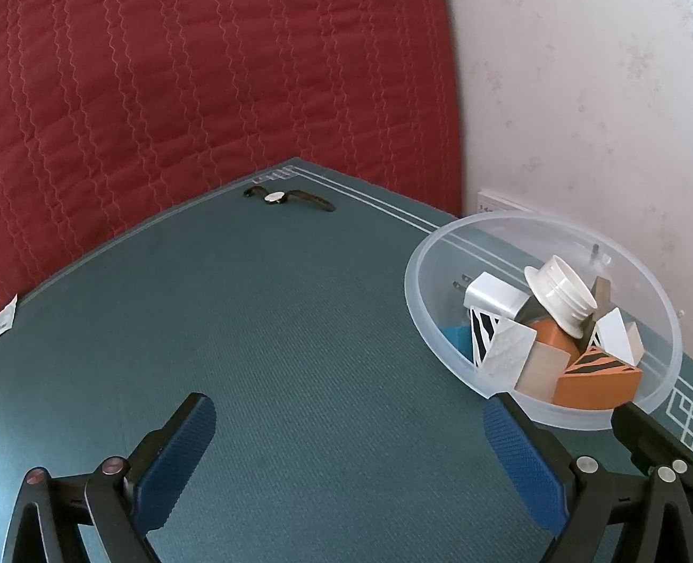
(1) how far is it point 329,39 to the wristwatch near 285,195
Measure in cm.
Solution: About 39 centimetres.
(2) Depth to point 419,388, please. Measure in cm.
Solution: About 19 centimetres.
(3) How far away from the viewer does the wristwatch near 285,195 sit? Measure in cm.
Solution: About 44 centimetres.
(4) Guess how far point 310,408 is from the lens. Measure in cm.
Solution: About 19 centimetres.
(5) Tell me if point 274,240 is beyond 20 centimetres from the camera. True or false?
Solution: True.
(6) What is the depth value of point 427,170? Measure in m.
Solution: About 0.83 metres.
